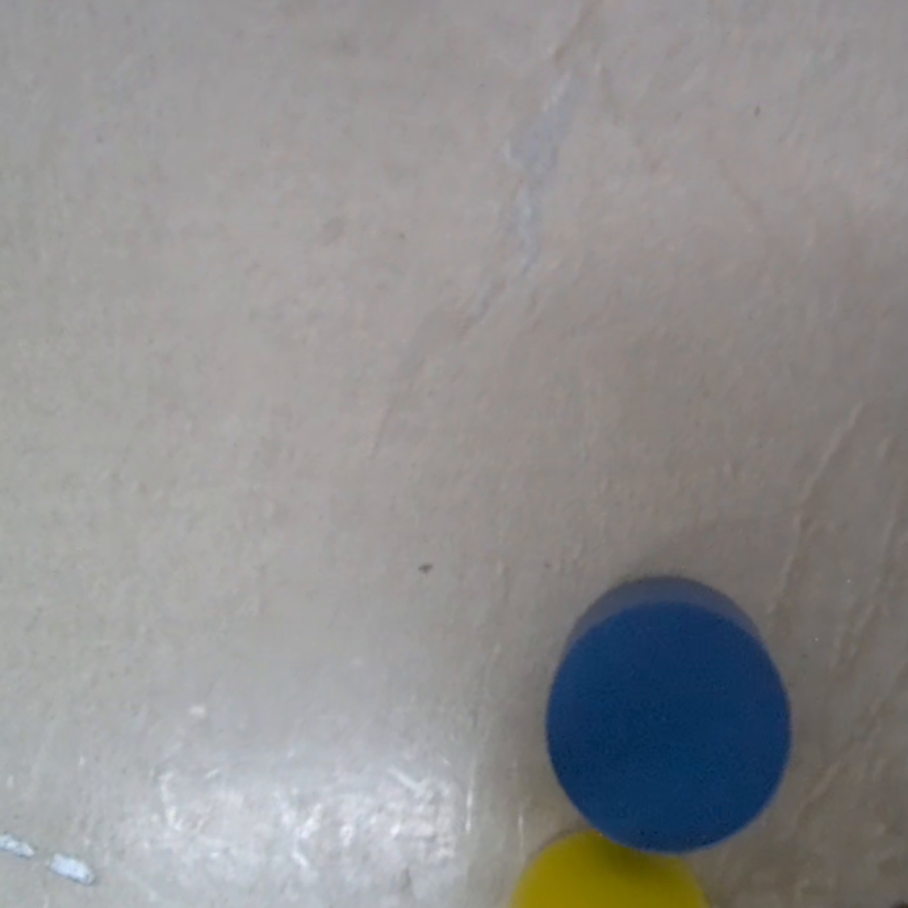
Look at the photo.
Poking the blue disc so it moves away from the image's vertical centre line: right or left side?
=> left
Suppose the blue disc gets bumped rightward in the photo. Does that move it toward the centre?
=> no
